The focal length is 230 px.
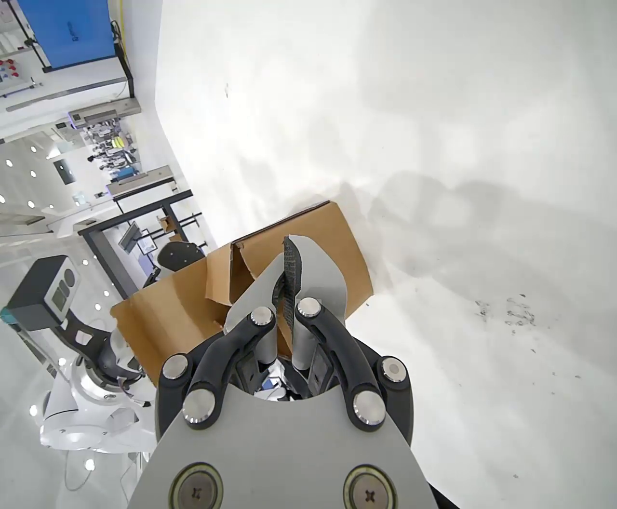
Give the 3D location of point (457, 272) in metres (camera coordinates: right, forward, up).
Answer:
(0.085, 0.113, -0.009)

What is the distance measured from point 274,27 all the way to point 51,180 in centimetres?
645.6

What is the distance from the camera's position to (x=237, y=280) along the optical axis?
0.159 m

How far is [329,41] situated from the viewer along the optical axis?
0.107 metres

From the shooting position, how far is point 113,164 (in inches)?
179.24

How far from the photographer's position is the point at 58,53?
8.681 feet

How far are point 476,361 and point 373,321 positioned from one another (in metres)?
0.081

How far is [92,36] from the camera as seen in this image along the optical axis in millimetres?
2685

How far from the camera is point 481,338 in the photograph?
117 mm

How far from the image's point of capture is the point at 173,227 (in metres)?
1.246

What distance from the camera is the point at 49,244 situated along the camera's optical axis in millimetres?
4469

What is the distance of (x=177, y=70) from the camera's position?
28.3cm

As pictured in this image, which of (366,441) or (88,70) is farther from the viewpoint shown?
(88,70)

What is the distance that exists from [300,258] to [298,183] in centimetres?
11.3

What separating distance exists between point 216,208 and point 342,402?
431 mm

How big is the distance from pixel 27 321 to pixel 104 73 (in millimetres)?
4385

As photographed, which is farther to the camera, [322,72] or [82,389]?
[82,389]

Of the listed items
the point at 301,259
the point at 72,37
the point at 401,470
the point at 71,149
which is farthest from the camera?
the point at 71,149

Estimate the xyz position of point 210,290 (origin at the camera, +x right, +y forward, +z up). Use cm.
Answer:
(-5.9, 17.6, -2.8)

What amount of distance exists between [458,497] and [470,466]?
8.2cm

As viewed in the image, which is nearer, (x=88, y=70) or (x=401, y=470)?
(x=401, y=470)

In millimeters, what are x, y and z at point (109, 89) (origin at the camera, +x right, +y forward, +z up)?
(-2511, 3125, 2337)

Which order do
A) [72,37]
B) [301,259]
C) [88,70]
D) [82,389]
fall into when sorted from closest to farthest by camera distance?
[301,259] < [82,389] < [72,37] < [88,70]
